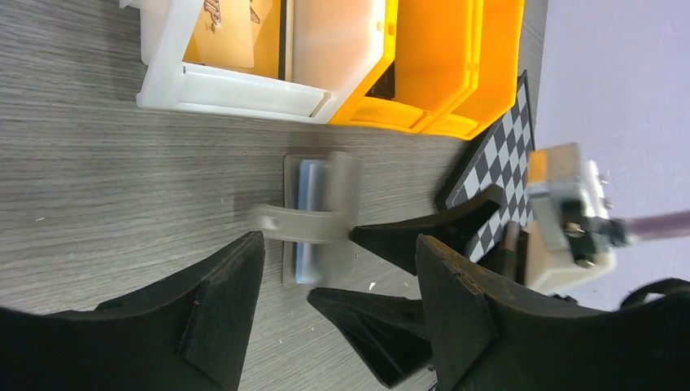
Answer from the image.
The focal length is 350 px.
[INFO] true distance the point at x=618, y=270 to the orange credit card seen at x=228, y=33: 78.0 cm
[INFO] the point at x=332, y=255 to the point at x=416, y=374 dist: 11.0 cm
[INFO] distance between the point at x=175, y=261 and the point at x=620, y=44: 79.3 cm
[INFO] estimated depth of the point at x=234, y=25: 21.3 cm
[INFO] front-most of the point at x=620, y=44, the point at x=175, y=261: the point at x=175, y=261
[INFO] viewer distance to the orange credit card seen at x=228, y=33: 21.1 cm
